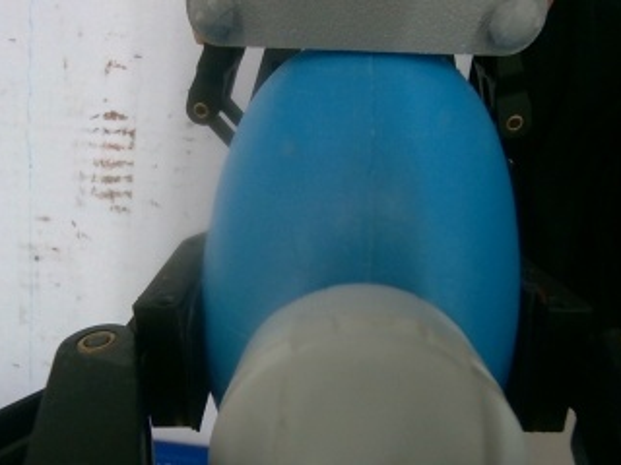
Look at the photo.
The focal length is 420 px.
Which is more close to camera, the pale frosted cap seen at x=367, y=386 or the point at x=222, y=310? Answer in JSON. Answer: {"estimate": "pale frosted cap seen at x=367, y=386"}
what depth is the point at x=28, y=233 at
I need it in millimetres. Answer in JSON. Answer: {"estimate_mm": 311}
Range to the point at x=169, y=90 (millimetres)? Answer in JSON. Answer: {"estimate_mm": 289}
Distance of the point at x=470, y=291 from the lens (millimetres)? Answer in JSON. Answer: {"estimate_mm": 71}
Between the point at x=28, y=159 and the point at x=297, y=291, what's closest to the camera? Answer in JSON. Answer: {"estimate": "point at x=297, y=291"}
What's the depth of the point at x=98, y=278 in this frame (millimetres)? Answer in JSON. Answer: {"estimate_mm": 316}
